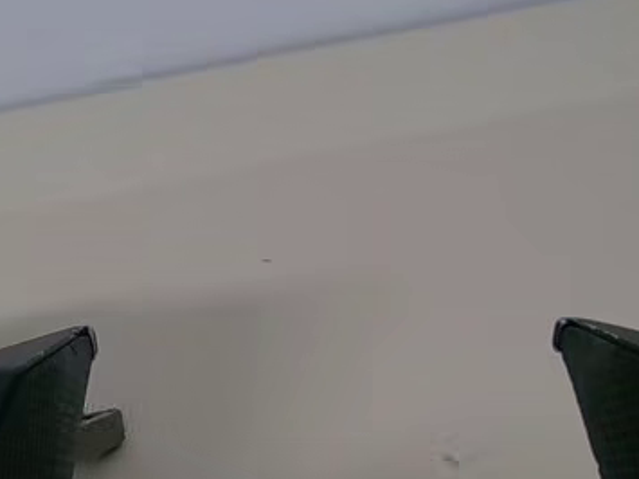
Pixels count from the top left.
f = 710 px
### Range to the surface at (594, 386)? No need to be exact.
Approx. 0.10 meters

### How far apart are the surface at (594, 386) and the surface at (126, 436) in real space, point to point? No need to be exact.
Approx. 0.16 meters

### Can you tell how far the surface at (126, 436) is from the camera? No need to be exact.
Approx. 0.21 meters

